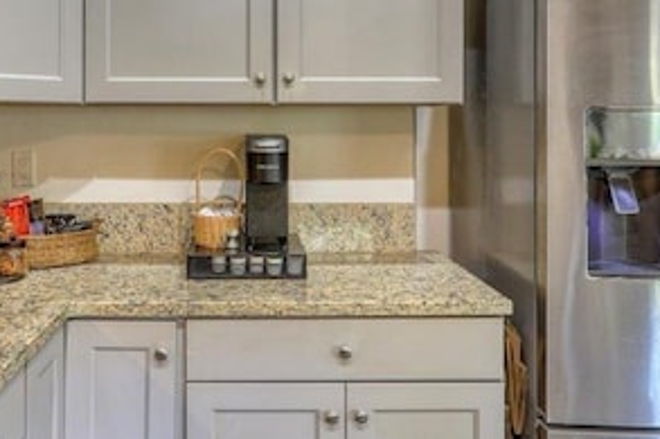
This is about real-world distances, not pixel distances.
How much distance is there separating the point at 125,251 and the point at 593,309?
136 centimetres

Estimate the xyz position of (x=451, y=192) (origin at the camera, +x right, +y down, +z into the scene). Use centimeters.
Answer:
(39, -10, 222)

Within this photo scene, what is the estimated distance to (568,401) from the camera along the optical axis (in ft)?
5.29

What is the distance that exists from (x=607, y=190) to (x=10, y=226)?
1.58 metres

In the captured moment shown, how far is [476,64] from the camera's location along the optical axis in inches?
76.5

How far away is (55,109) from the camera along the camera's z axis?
2.06 m

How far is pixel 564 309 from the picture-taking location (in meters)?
1.58

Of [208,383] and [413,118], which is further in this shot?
[413,118]

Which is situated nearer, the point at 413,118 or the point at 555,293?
the point at 555,293

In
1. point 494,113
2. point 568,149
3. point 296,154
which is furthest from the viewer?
point 296,154

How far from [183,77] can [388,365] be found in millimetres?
915

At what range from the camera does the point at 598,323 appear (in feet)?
5.20

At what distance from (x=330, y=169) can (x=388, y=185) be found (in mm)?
198

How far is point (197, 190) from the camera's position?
2.06 m

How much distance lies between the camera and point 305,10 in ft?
5.77

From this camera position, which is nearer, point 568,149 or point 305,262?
point 568,149

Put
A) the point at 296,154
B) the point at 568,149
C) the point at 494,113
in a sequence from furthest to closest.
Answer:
the point at 296,154 > the point at 494,113 > the point at 568,149

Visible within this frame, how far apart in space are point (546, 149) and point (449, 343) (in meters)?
0.51

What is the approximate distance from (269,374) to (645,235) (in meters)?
0.92

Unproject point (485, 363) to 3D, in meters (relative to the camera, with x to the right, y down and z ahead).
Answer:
(0.36, 0.33, 1.67)

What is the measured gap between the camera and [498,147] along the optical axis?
1789mm

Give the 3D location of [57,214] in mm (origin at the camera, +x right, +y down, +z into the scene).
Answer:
(-872, -16, 2040)

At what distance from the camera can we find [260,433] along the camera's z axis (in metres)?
1.64
